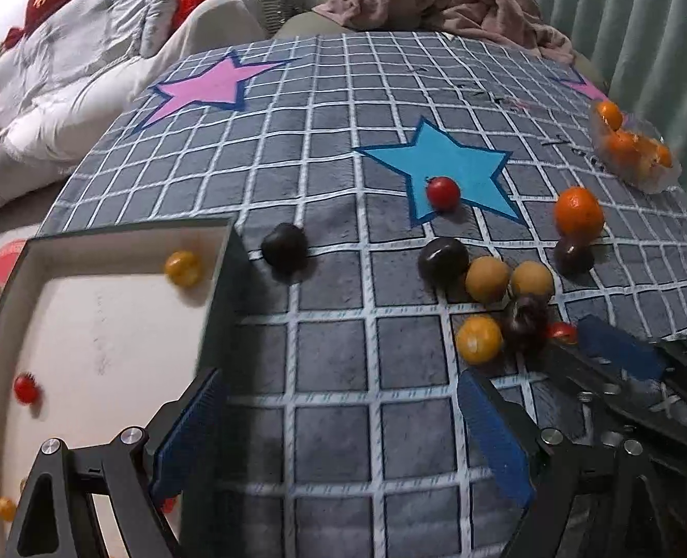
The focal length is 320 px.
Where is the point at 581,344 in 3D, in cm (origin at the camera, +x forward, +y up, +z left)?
(14.0, -3.7, -13.4)

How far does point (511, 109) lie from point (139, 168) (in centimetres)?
38.3

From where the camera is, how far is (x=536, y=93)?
30.7 centimetres

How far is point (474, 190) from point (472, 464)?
17.4 centimetres

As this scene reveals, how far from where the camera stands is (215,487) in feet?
0.38

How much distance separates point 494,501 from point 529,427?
7.2 cm

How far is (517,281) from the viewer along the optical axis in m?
0.15

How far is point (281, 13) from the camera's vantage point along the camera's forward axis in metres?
0.73

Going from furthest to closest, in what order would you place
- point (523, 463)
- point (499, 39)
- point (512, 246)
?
point (499, 39) → point (512, 246) → point (523, 463)

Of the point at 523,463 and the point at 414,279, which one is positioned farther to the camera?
the point at 414,279

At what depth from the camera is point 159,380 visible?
14.2 centimetres

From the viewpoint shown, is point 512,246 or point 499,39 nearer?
point 512,246

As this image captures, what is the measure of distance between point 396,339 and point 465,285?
45 mm

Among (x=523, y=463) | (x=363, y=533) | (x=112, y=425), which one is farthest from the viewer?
(x=112, y=425)

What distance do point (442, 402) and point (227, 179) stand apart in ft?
0.68

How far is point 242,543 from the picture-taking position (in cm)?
10.2

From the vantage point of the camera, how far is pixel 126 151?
26.7cm

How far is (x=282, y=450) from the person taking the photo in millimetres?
127

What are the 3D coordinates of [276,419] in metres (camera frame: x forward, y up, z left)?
(0.135, -0.065, 0.031)

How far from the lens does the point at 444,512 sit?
0.356 ft

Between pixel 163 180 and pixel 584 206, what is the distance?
31.9 centimetres

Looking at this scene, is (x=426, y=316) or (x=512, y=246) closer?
(x=426, y=316)

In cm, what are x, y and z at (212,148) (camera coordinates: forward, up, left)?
(24.9, 11.6, 11.6)
